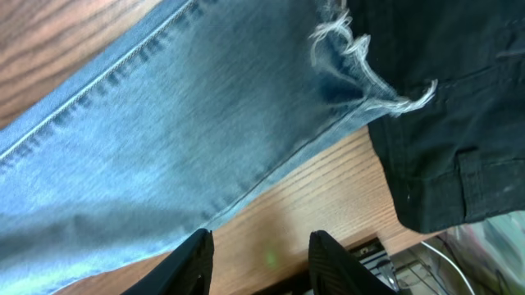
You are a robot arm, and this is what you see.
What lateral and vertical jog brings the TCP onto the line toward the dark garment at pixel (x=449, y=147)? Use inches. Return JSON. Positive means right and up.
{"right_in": 4.0, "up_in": 0.5}
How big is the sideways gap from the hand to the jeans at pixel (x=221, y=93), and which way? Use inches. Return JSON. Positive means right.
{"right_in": -1.2}
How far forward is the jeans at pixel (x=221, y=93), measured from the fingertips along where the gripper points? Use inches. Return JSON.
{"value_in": 4.9}
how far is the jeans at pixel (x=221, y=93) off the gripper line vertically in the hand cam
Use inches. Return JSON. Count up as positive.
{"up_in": 1.0}
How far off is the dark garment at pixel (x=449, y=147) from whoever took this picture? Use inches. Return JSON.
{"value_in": 5.6}
